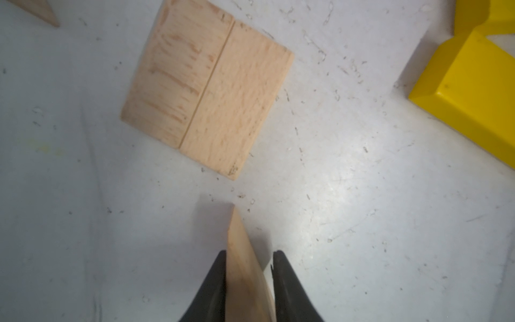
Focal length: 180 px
Camera-to-point at (188, 187) range (centimeters)? Reply in plain English.
Answer: 10.0 cm from the camera.
Camera distance of the point at (328, 152) (centimeters)? Reply in plain English.
Answer: Maybe 9.6 cm.
what is distance of the point at (103, 179) to the camera
Report lengths in centimeters. Reply in plain English.
Answer: It's roughly 9.9 cm from the lens.
What's the range from the camera to the point at (327, 236) (centimeters)? Reply in plain English.
Answer: 10.1 cm from the camera.
what depth is the point at (433, 114) at
Report lengths in centimeters. Reply in plain English.
Answer: Its depth is about 9.2 cm.
what is distance of the point at (46, 36) to the camera
Report lengths in centimeters. Reply in plain English.
Answer: 9.0 cm or so.
From where this photo was taken, how far away is the point at (72, 93) (centimeters)? Reply in plain English.
Answer: That's 9.3 cm.
